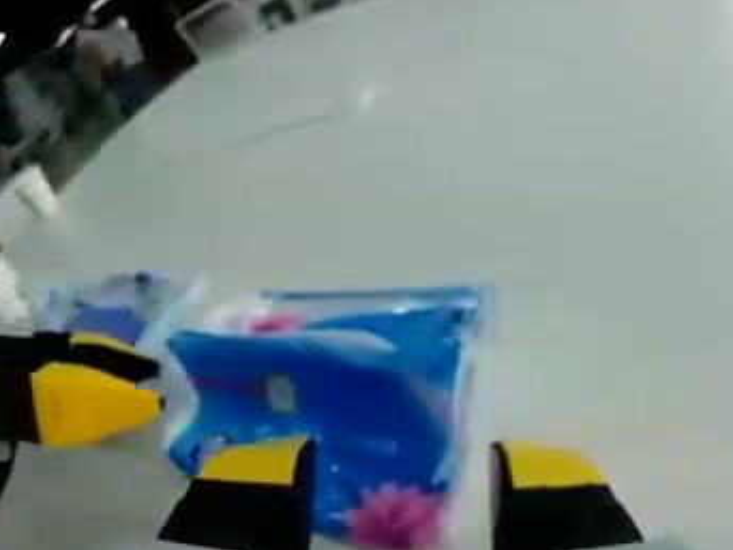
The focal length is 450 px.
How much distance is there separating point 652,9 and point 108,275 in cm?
59.5

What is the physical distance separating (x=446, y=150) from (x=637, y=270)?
0.15 meters

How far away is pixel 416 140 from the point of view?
0.31 metres

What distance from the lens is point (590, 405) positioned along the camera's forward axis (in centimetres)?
13.8

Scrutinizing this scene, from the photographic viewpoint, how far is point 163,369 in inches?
9.58

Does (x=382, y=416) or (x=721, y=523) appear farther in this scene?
(x=382, y=416)

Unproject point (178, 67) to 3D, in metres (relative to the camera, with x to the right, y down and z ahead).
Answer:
(-1.468, -1.562, 3.013)

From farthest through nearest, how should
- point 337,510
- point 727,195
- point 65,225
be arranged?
point 65,225 → point 727,195 → point 337,510

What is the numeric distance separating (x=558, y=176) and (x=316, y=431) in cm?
17.6

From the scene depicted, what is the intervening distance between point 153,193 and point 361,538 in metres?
0.45

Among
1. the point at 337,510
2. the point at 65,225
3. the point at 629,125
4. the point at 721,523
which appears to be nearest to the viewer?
the point at 721,523

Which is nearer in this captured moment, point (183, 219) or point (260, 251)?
point (260, 251)

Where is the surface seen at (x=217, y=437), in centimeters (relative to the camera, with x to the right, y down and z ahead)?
(-6.6, 7.3, 18.5)

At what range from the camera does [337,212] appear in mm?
283

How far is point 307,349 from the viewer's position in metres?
0.17

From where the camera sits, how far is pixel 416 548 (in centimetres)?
12.9

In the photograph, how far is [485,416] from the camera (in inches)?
6.04

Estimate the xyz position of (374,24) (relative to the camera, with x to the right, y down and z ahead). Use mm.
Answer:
(7, -384, 622)

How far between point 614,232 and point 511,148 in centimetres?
9.8

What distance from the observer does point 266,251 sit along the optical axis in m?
0.28

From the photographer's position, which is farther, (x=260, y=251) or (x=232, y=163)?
(x=232, y=163)

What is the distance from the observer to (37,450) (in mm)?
238

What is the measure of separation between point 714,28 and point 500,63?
0.698 feet
